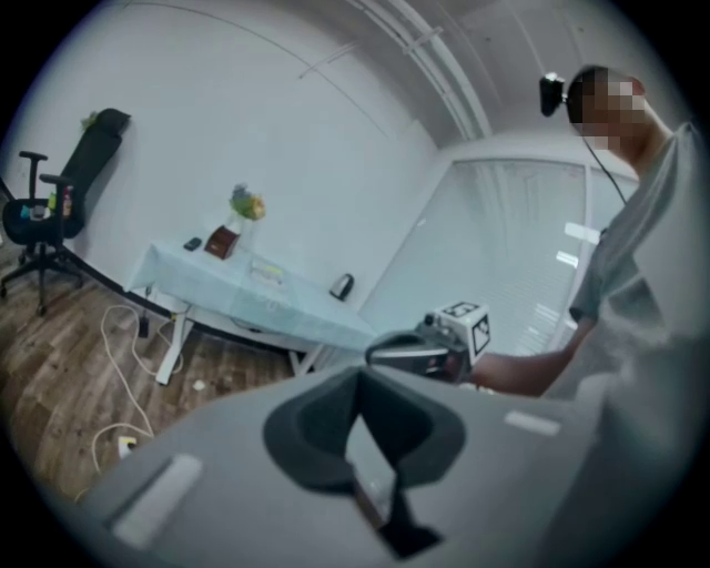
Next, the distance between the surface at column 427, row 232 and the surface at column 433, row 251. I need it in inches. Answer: 7.5 inches
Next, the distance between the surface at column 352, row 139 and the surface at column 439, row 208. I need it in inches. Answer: 34.4 inches
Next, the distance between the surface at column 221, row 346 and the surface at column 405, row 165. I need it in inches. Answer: 86.6 inches
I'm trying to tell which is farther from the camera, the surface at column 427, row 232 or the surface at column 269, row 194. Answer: The surface at column 427, row 232
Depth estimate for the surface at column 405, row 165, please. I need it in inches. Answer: 52.1 inches
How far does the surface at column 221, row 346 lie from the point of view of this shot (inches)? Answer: 40.9 inches
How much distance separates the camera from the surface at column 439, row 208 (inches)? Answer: 46.5 inches
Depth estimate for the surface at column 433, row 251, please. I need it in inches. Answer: 43.0 inches
